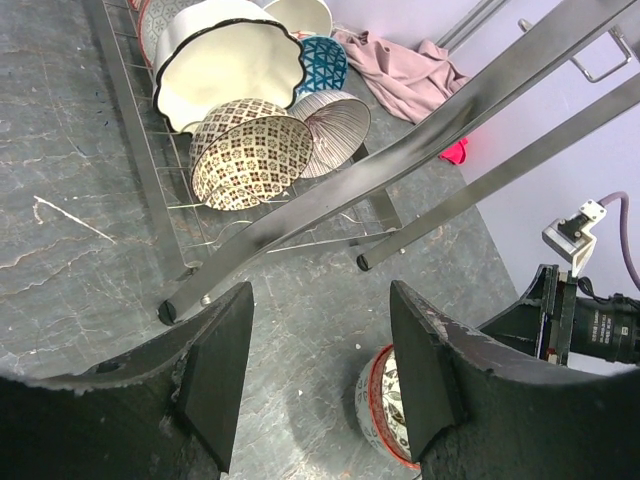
Which has the lower depth value, the spot at (109, 413) or the spot at (128, 106)? Answer in a sentence.

Weighing the spot at (109, 413) against the spot at (128, 106) for camera distance, the nearer is the spot at (109, 413).

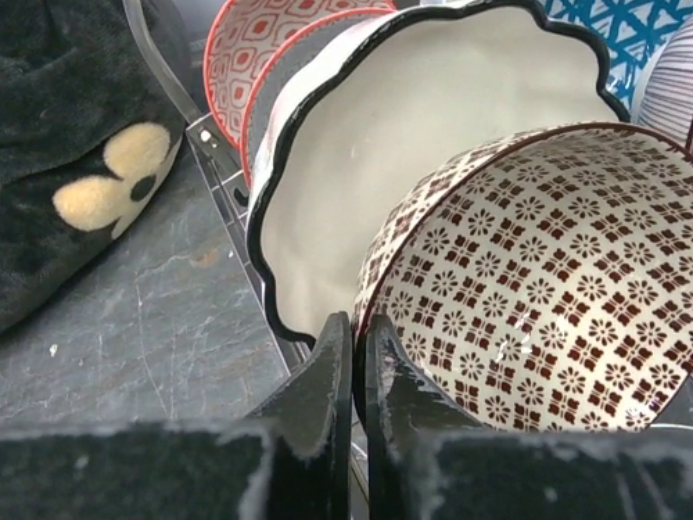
Which has the lower depth value, the spot at (560, 150) or the spot at (107, 147)? Answer in a sentence.

Weighing the spot at (560, 150) against the spot at (107, 147) for camera distance, the nearer is the spot at (560, 150).

